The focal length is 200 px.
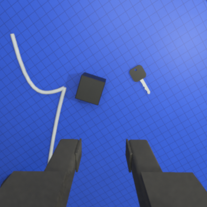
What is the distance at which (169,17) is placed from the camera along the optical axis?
32.6 centimetres

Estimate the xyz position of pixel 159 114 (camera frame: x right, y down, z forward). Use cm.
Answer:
(10.8, 2.0, 37.3)

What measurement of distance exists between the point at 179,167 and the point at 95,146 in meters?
0.179

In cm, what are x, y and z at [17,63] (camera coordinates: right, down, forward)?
(-15.7, -7.2, 35.9)

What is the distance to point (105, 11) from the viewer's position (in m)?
0.328

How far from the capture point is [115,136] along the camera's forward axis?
0.391m

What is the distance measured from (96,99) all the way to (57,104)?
0.298ft

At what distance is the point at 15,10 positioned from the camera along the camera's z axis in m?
0.334

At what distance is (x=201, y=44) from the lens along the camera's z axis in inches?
13.22

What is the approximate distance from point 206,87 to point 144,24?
0.161 m

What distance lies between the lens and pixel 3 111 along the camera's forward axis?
387 millimetres

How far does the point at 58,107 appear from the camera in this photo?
0.372 metres

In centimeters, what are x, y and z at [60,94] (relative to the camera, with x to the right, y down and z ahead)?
(-8.1, -1.7, 37.2)

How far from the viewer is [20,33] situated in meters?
0.345

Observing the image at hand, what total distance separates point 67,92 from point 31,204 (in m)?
0.314

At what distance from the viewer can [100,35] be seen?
0.339m
